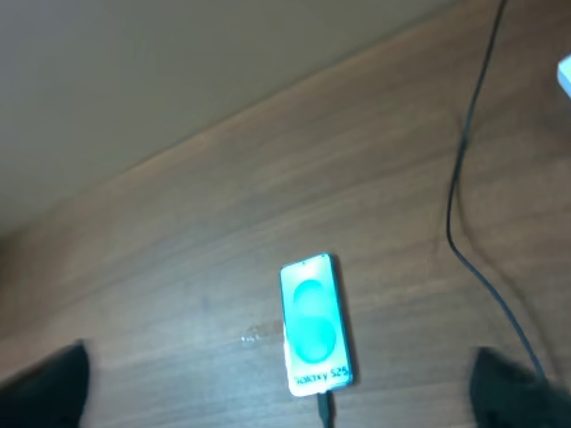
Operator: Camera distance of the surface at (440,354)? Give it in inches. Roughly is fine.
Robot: 15 inches
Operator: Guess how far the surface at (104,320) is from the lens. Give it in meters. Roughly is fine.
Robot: 0.64 meters
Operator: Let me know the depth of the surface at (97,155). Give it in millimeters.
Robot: 760 millimeters
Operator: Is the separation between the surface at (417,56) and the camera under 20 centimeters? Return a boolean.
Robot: false
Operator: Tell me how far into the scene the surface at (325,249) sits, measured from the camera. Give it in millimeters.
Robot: 493 millimeters
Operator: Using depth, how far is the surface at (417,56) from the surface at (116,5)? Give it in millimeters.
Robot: 399 millimeters
